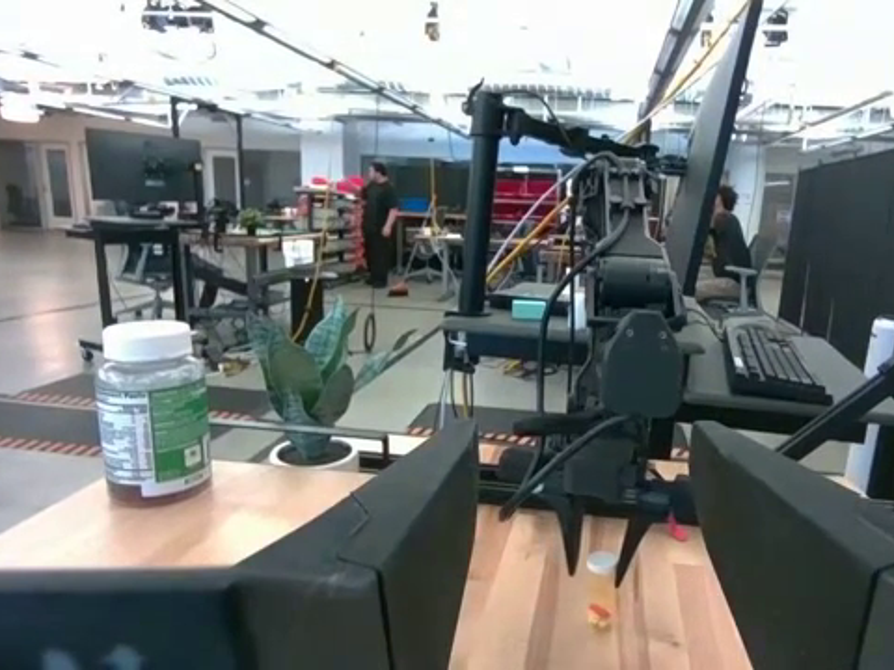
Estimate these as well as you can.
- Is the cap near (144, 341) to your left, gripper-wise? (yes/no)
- Yes
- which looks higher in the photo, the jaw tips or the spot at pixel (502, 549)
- The jaw tips are higher in the photo.
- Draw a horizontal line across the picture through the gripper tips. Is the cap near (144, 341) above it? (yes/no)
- Yes.
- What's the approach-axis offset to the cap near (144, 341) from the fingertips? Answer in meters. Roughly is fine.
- Looks like 0.26 meters.
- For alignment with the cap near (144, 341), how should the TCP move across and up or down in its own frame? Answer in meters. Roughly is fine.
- It's 0.26 meters to the left and 0.07 meters down.
